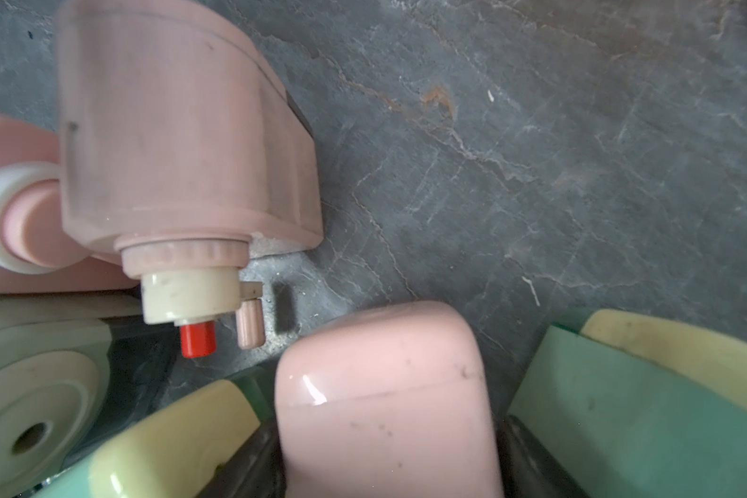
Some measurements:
jaw tip to the pink sharpener at <389, 412> distance (cm)	2.8
